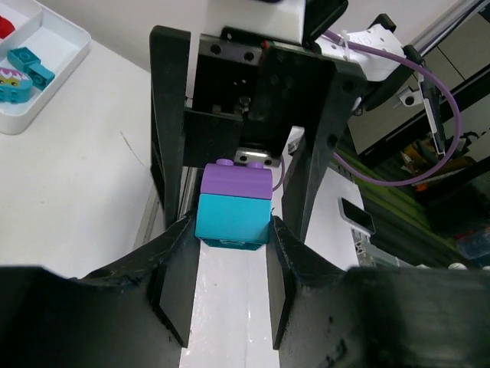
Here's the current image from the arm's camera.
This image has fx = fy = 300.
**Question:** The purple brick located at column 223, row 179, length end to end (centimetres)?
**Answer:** ~3.1 centimetres

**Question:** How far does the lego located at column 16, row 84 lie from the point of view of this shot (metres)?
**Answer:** ~0.437 metres

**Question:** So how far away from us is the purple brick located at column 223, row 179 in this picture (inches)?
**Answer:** ~5.4 inches

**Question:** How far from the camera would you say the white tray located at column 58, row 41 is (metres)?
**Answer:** ~0.571 metres

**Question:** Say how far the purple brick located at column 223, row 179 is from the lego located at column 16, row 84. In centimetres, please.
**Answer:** ~46.7 centimetres

